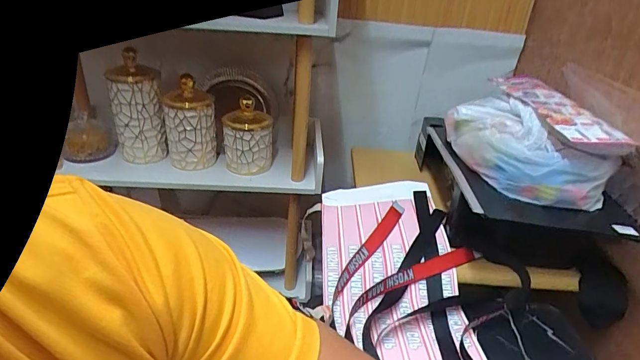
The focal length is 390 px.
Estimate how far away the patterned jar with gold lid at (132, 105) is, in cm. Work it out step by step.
Edge pixels: (126, 46), (149, 163)
Real span ≈ 26.9 cm
Span in pixels = √((149 − 126)² + (163 − 46)²) = 119 px
Depth = focal length × real span ÷ span in pixels = 390 × 26.9 ÷ 119 = 88.2 cm
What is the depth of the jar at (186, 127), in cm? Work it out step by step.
Edge pixels: (185, 72), (193, 170)
Real span ≈ 22.1 cm
Span in pixels = √((193 − 185)² + (170 − 72)²) = 98 px
Depth = focal length × real span ÷ span in pixels = 390 × 22.1 ÷ 98 = 87.9 cm
